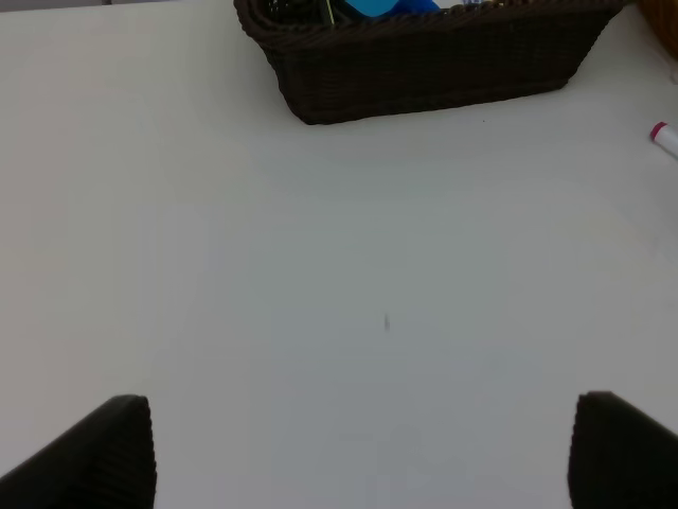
[INFO] depth difference (pixel (x=290, y=52) farther than pixel (x=552, y=485)): 3.2 inches
[INFO] the dark basket at (x=424, y=69) distance from lens: 19.4 inches
[INFO] depth at pixel (x=128, y=456): 4.3 inches
[INFO] pixel (x=588, y=23) depth value: 18.9 inches
[INFO] depth at pixel (x=646, y=280): 17.6 inches
[INFO] pixel (x=371, y=286) depth estimate: 17.5 inches
[INFO] spatial distance the dark basket at (x=424, y=69) to pixel (x=588, y=23): 4.9 inches
